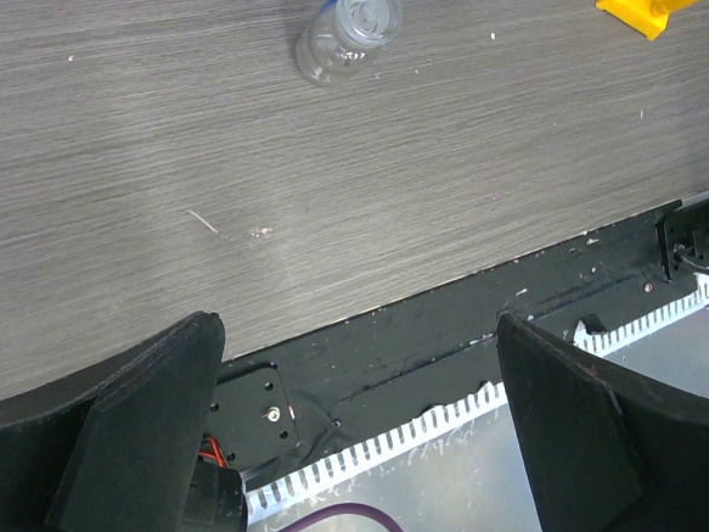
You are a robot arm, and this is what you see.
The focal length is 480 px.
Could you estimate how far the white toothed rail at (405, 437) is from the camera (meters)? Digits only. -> 0.404
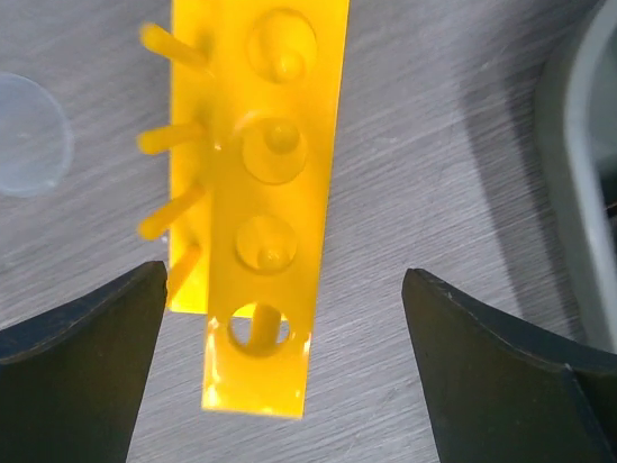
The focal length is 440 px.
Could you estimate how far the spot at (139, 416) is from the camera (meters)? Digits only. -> 0.271
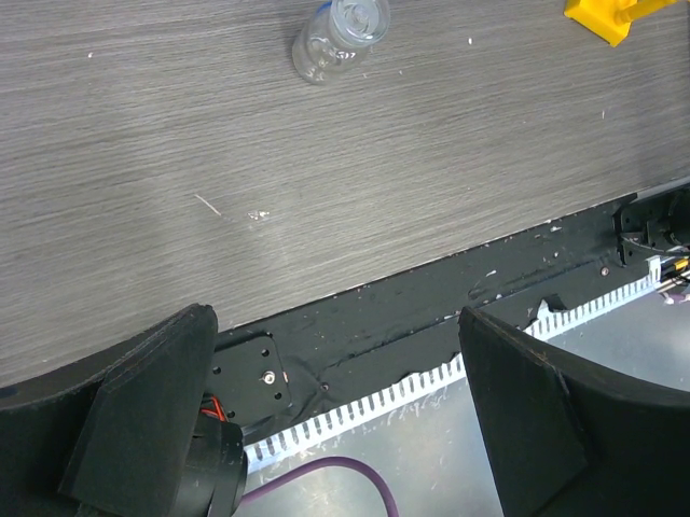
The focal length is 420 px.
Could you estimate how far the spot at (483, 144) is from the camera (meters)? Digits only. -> 0.408
